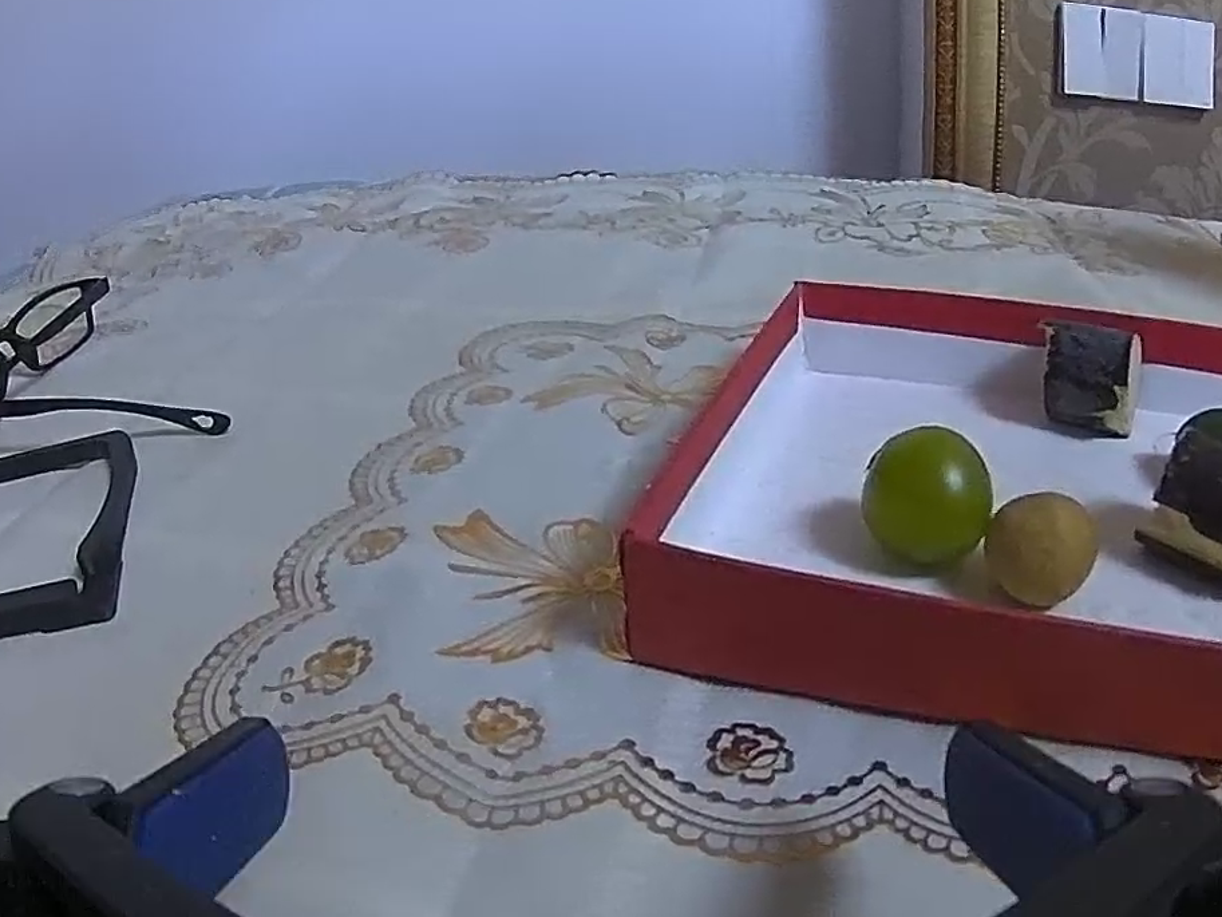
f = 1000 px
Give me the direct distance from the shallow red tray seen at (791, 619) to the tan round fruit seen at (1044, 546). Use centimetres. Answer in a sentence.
The distance separating the shallow red tray seen at (791, 619) and the tan round fruit seen at (1044, 546) is roughly 7.0 centimetres.
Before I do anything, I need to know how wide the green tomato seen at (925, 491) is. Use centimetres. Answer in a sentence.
The physical width of the green tomato seen at (925, 491) comes out to 3.3 centimetres.
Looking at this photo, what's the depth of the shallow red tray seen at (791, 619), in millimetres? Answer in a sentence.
The distance between the lens and the shallow red tray seen at (791, 619) is 204 millimetres.
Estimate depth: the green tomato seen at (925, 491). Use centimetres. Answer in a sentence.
The green tomato seen at (925, 491) is at a depth of 24.0 centimetres.
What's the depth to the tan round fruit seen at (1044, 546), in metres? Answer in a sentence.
The tan round fruit seen at (1044, 546) is at a depth of 0.223 metres.
